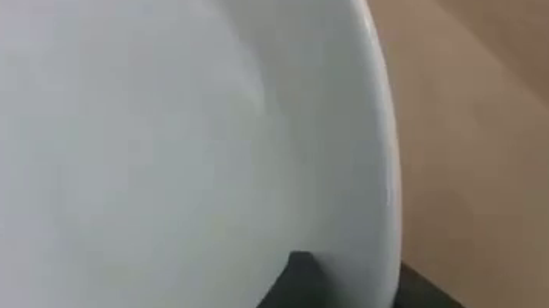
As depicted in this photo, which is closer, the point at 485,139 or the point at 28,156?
the point at 485,139

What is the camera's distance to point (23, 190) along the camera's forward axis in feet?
0.425

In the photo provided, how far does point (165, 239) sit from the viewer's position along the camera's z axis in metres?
0.118

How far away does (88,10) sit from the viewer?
125mm

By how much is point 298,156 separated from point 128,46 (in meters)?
0.048

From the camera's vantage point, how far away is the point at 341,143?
3.87 inches

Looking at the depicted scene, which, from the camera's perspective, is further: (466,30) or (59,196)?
(59,196)

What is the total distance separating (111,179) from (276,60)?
0.160ft

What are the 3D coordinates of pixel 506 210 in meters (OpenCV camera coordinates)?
(0.047, 0.011, 0.098)

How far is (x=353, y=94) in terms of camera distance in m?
0.095

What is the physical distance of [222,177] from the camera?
11.4 centimetres

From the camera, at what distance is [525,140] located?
0.321 feet

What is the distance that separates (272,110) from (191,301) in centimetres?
4.7

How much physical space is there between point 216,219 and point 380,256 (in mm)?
41

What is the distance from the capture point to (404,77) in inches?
4.22

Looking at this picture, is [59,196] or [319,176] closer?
[319,176]

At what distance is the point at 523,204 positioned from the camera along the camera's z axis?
9.7 cm

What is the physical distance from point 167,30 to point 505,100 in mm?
76

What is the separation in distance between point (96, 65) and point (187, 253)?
49 mm

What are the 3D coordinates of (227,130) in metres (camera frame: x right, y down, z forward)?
(-0.010, -0.005, 0.114)

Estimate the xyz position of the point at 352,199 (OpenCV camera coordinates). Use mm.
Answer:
(15, 9, 96)
